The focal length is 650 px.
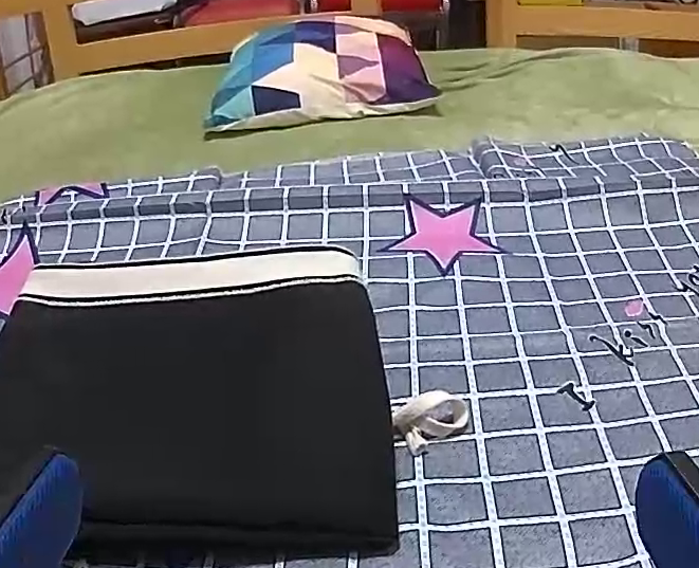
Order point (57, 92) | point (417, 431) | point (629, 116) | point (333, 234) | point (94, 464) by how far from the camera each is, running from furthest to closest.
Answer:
1. point (57, 92)
2. point (629, 116)
3. point (333, 234)
4. point (417, 431)
5. point (94, 464)

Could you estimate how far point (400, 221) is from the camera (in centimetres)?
68.5

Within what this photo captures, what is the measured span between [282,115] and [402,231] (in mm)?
390

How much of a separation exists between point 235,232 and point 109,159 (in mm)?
382

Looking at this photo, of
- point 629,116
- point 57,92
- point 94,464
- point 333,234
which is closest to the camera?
point 94,464

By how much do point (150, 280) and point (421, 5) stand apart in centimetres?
169.7

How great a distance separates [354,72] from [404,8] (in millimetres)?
1097

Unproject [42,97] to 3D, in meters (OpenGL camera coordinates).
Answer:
(-0.643, 0.385, -1.222)

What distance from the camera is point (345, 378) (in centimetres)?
43.8

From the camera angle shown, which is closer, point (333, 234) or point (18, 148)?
point (333, 234)

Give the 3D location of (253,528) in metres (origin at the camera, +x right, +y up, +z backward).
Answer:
(-0.055, -0.140, -0.354)

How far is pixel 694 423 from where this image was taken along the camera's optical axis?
1.377ft

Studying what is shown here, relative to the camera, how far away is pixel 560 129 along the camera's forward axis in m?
0.928

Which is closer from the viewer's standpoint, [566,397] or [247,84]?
[566,397]

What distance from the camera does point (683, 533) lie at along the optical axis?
3.73 inches

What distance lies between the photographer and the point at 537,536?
1.189 feet

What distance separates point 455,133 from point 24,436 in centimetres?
72.2

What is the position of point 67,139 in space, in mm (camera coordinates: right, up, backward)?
(-498, 252, -1055)

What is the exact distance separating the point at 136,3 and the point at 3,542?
2.247 m

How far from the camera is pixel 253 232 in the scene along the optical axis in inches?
27.32

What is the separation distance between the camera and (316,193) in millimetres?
703

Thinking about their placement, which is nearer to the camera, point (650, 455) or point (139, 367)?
point (650, 455)

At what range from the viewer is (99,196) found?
81.4cm
